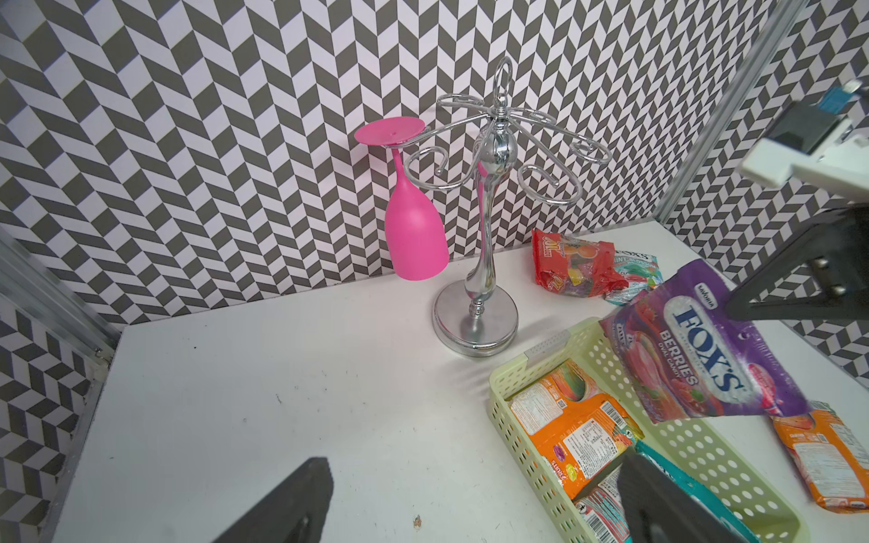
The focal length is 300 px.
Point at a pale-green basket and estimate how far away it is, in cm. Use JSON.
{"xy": [686, 440], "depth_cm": 37.5}
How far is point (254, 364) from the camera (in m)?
0.44
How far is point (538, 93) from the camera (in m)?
0.48
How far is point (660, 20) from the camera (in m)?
0.48
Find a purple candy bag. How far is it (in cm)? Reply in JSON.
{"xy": [701, 364], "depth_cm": 28.8}
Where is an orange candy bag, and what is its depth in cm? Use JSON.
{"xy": [575, 421], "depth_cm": 42.5}
